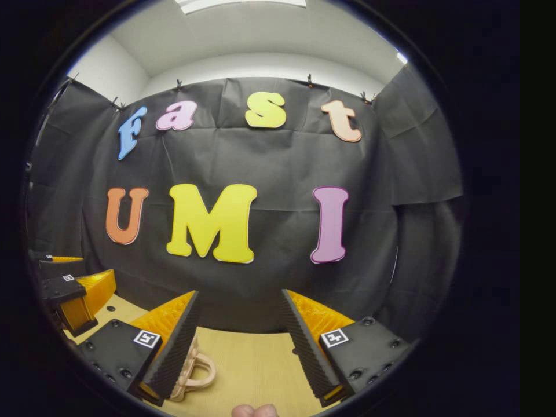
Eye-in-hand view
Which is the closer of the two, pixel (377, 135) or pixel (291, 222)?
pixel (291, 222)
If you stretched a string from pixel (377, 135) straight to pixel (174, 151), how long would it be (cm)? Leave out the unit.
105.0
How far away from the viewer does pixel (195, 195) sit (cm)? Leave out the unit.
71.5
